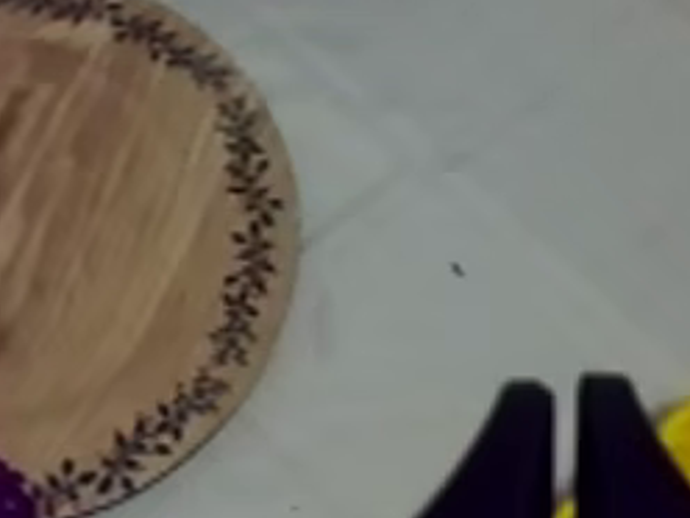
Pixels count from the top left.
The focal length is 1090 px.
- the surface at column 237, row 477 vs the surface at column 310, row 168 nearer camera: the surface at column 237, row 477
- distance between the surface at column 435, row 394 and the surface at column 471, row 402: 1.7 cm
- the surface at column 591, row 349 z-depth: 51.6 cm
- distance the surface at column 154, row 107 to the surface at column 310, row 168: 8.5 cm
